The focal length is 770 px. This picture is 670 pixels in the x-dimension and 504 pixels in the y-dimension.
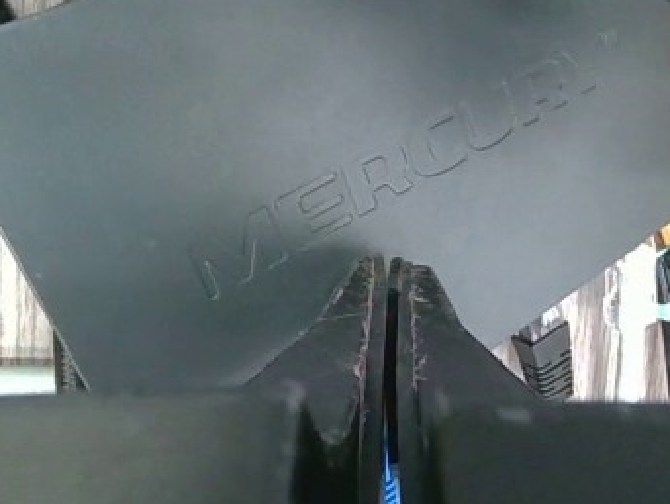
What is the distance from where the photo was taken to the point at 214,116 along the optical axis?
0.13 metres

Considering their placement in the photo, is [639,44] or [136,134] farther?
[639,44]

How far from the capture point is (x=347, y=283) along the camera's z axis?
0.427 feet

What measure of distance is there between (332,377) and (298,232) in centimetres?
5.5

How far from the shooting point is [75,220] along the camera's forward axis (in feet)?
0.41

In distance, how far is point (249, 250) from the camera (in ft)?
0.46

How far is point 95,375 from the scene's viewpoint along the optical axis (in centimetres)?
13.1

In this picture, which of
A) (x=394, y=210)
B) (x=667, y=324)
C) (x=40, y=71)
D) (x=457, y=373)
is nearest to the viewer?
(x=457, y=373)

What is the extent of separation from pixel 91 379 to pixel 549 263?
0.09 metres

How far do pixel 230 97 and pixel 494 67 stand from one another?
0.183 ft

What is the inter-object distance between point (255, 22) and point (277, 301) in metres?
0.05

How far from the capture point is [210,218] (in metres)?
0.14

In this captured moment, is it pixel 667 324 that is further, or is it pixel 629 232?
pixel 667 324

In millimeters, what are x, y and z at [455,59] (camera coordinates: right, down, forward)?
(24, -39, 151)

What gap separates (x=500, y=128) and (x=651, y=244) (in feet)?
0.30

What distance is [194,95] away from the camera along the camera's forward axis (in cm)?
13.0

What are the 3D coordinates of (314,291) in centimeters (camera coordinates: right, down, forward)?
(-0.4, 0.7, 14.5)

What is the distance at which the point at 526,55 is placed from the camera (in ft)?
0.51

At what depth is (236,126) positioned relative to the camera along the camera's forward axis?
135 mm

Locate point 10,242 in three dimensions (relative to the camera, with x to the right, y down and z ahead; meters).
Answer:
(-0.050, -0.002, 0.123)

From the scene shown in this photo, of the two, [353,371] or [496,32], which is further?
[496,32]

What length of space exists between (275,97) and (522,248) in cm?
6.0

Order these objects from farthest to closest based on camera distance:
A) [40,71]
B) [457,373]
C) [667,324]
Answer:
[667,324]
[40,71]
[457,373]
